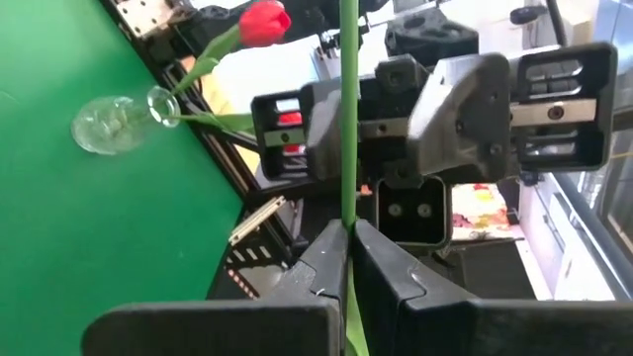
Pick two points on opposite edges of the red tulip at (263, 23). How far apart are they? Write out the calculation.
True size ≈ 4.5 cm
Edge pixels: (238, 23), (290, 23)
Size in the image = 290 − 238 = 52 px
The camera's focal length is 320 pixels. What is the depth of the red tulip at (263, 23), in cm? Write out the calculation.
Distance = focal length × true size / size in the image = 320 × 4.5 / 52 = 27.7 cm
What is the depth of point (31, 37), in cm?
38.8
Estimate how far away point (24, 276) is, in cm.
33.6
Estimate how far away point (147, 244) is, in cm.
48.8
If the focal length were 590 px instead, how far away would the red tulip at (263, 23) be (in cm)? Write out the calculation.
Distance = focal length × true size / size in the image = 590 × 4.5 / 52 = 51.1 cm
